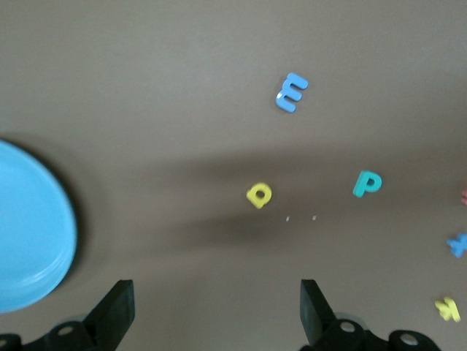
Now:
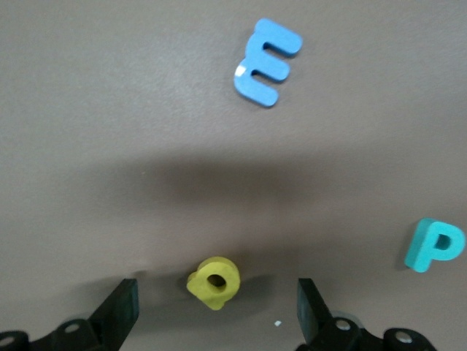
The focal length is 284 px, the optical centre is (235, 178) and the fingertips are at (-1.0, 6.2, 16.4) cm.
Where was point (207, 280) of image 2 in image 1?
[256, 194]
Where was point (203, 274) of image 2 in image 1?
[254, 190]
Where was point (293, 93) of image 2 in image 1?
[303, 106]
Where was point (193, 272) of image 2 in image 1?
[249, 189]
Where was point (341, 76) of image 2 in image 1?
[326, 99]
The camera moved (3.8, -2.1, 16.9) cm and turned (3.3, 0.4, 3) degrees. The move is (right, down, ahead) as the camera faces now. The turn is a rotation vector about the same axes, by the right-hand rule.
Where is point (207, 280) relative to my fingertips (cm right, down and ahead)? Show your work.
Same point in image 1: (256, 194)
Lens distortion: small
Corrected for the turn = (256, 194) rotated by (-3.3, -0.4, -3) degrees = (255, 209)
Shift in y = 209 − 280 = -71 px
Pixels from centre = 209 − 178 = 31 px
Depth = (focal length × move down − pixels from centre × move ahead) ÷ shift = (284 × (-2.1) − 31 × 16.9) ÷ (-71) = (-596.4 − 523.9) ÷ (-71) = -1120.3 ÷ (-71) = 15.8 cm
Right of the camera = (x − centre x) × depth ÷ focal length = (207 − 235) × 15.8 ÷ 284 = -1.6 cm
Down from the camera = (y − centre y) × depth ÷ focal length = (280 − 178) × 15.8 ÷ 284 = 5.7 cm
Offset = (right, down, depth) − fingertips = (-1.6, 5.7, 15.8) − (-1.0, 6.2, 16.4) = (-0.6, -0.5, -0.6) cm
Would closing now pinch that exact spot? yes
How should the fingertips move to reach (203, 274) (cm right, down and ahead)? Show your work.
Same point in image 1: (254, 190)
Lens distortion: small
Corrected for the turn = (254, 190) rotated by (-3.3, -0.4, -3) degrees = (253, 205)
Shift in y = 205 − 274 = -69 px
Pixels from centre = 205 − 178 = 27 px
Depth = (focal length × move down − pixels from centre × move ahead) ÷ shift = (284 × (-2.1) − 27 × 16.9) ÷ (-69) = (-596.4 − 456.3) ÷ (-69) = -1052.7 ÷ (-69) = 15.3 cm
Right of the camera = (x − centre x) × depth ÷ focal length = (203 − 235) × 15.3 ÷ 284 = -1.7 cm
Down from the camera = (y − centre y) × depth ÷ focal length = (274 − 178) × 15.3 ÷ 284 = 5.2 cm
Offset = (right, down, depth) − fingertips = (-1.7, 5.2, 15.3) − (-1.0, 6.2, 16.4) = (-0.7, -1.0, -1.1) cm
Would closing now pinch that exact spot? maybe
